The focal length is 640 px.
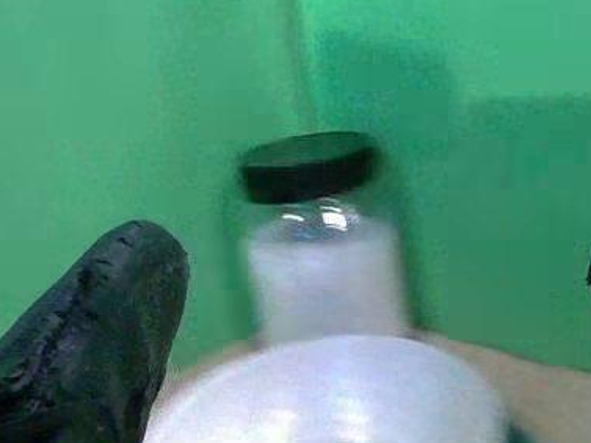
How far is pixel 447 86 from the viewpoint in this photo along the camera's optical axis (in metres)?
0.407

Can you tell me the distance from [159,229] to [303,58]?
0.430 meters

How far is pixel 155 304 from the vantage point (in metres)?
0.089

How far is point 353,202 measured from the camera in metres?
0.418

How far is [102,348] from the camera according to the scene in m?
0.073

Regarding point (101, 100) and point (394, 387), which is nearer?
point (394, 387)

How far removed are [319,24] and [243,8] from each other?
0.191 feet

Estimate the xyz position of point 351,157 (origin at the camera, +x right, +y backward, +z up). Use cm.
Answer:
(3.7, -41.3, 4.2)

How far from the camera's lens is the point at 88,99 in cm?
42.9

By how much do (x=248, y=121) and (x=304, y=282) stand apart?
0.142m

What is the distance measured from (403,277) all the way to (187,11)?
247 millimetres

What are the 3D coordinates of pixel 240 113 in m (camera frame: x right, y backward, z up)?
(-0.041, -0.487, 0.082)

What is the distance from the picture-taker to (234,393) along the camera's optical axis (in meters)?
0.345

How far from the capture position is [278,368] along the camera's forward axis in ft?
1.165

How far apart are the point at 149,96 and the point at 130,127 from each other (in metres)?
0.026

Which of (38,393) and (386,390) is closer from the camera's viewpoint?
(38,393)

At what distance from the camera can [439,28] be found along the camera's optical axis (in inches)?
15.58

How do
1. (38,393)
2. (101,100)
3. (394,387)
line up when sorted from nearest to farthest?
(38,393) < (394,387) < (101,100)

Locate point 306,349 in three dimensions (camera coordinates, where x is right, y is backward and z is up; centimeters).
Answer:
(0.7, -35.8, -7.2)

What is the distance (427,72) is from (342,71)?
82mm

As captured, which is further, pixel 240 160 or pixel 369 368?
pixel 240 160

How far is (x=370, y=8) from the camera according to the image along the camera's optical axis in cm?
43.6

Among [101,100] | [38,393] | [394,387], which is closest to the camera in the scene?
[38,393]
